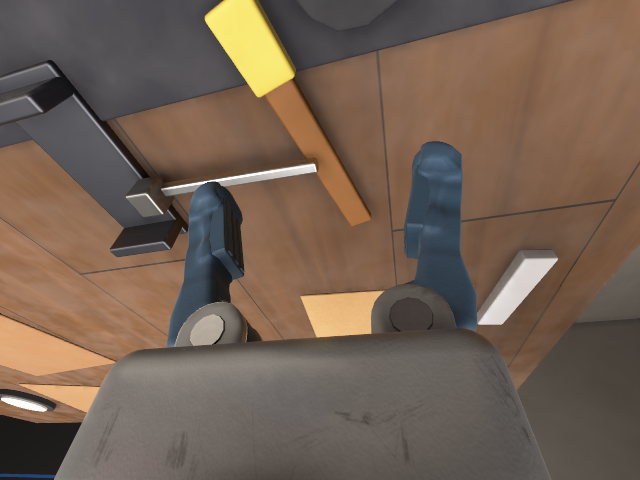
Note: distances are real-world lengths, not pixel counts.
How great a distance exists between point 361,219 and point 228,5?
0.485 ft

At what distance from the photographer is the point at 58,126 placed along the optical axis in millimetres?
174

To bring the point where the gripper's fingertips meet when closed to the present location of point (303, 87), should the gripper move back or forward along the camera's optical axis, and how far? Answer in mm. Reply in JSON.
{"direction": "forward", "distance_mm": 41}

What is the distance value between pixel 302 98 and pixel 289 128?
0.061 feet

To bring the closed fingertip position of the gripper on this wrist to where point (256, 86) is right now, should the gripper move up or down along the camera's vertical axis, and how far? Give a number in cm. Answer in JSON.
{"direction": "up", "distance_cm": 5.5}

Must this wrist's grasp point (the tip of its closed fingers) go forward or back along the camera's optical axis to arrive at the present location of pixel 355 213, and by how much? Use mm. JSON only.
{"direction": "forward", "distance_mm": 97}

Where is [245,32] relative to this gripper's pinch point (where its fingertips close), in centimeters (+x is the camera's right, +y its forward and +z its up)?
(-3.4, 1.0, 7.0)

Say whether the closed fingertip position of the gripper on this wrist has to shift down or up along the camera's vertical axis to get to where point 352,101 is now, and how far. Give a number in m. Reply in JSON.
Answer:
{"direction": "up", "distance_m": 0.056}

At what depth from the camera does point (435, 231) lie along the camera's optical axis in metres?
0.081

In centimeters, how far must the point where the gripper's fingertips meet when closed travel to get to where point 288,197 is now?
10.2

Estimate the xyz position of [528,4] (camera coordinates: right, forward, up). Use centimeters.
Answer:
(9.3, 12.9, 10.5)

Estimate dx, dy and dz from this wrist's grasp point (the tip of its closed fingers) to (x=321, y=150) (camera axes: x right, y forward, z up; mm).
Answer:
(1, 57, 32)

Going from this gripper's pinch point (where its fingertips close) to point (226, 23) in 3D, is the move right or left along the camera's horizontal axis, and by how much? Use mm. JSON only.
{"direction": "left", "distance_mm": 41}

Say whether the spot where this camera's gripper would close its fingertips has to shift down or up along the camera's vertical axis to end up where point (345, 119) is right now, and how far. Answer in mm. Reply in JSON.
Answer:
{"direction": "up", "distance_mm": 49}

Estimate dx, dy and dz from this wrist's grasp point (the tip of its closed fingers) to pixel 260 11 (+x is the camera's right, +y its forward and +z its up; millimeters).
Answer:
(-26, 6, 76)

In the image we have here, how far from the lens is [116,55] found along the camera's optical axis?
149 millimetres

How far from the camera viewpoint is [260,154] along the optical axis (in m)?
0.193

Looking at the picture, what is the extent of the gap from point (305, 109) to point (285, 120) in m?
0.013

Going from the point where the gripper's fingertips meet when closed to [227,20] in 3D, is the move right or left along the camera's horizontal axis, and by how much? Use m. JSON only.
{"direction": "left", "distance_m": 0.041}

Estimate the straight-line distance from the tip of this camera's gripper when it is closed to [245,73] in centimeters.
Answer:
7.4
